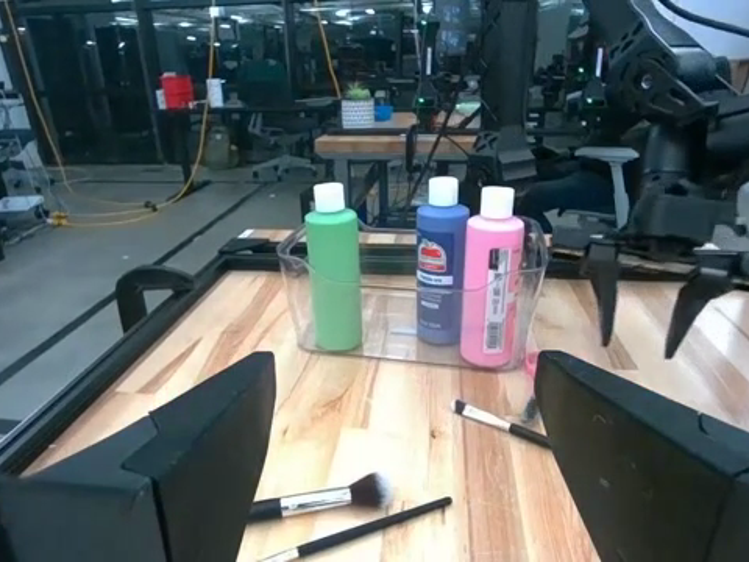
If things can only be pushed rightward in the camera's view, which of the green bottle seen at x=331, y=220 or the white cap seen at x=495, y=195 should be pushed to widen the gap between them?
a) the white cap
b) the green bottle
a
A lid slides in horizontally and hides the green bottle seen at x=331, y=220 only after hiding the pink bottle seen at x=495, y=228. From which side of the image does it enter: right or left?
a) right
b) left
a
